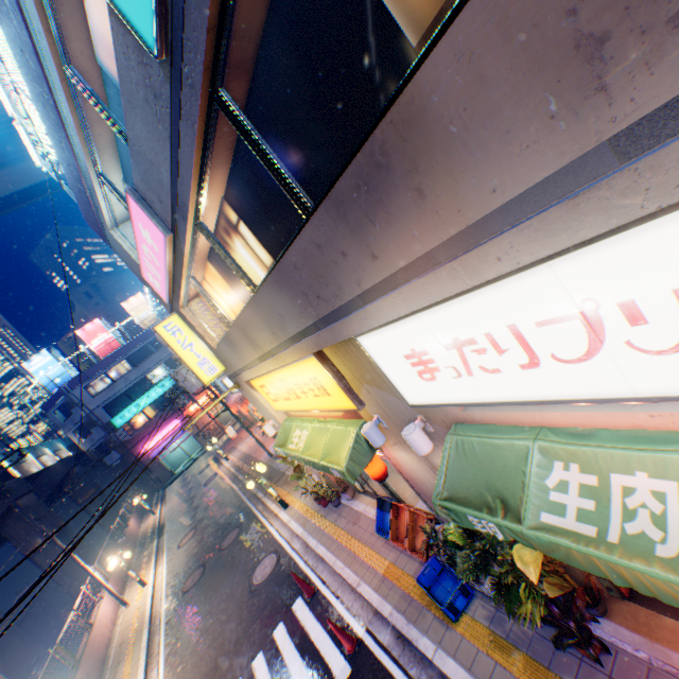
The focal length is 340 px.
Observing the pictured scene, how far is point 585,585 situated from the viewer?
4824 millimetres

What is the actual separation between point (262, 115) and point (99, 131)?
16.9ft

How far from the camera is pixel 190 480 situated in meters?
33.3

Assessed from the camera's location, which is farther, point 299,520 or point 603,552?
point 299,520

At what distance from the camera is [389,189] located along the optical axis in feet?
8.67

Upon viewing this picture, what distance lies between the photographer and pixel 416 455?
6312mm

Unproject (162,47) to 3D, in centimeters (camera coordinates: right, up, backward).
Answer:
(-169, 280, -325)

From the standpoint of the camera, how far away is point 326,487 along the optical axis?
11.8 m

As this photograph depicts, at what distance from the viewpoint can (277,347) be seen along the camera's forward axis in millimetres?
6758

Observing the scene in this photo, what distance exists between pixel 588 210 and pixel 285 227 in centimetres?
402

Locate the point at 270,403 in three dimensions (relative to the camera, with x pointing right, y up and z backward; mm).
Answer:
(-2292, -2117, -11195)

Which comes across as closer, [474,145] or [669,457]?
[474,145]

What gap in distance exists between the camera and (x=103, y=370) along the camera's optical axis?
3944cm

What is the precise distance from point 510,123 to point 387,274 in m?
1.59

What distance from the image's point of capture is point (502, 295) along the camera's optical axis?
2.71 m

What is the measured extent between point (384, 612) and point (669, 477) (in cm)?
689

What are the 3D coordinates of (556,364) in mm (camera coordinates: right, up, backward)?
(1781, -205, -2787)

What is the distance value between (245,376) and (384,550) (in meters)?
6.11

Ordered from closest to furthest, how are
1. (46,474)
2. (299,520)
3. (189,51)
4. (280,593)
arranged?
1. (189,51)
2. (280,593)
3. (299,520)
4. (46,474)

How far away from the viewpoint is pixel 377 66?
9.10ft

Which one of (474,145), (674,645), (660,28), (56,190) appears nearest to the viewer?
(660,28)

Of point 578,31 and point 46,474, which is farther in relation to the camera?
point 46,474

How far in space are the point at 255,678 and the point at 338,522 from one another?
4115 mm
